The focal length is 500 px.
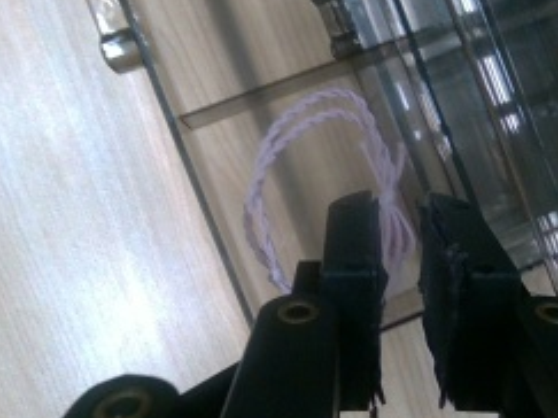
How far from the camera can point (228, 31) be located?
0.227 meters

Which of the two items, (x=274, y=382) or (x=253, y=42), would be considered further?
(x=253, y=42)

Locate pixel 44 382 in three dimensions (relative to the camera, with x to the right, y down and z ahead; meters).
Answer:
(-0.097, 0.073, 0.222)

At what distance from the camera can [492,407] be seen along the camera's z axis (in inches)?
3.06

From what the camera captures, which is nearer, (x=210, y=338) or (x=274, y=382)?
(x=274, y=382)

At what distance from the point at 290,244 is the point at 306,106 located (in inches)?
2.46

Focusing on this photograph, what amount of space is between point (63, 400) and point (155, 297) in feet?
0.185

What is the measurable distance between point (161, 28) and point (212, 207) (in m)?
0.081

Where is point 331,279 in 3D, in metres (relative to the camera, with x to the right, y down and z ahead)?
(0.009, 0.011, 0.079)

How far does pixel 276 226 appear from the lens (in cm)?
22.5

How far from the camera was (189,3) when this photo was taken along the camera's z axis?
0.227 m

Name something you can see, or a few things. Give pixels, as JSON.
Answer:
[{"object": "pale purple twisted cord", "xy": [308, 182]}]

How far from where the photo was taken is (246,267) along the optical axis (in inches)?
8.85

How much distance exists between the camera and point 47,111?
0.225 meters

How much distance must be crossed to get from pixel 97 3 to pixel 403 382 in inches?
7.51

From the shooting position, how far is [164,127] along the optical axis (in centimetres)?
22.6

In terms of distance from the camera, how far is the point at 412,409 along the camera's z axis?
224 millimetres
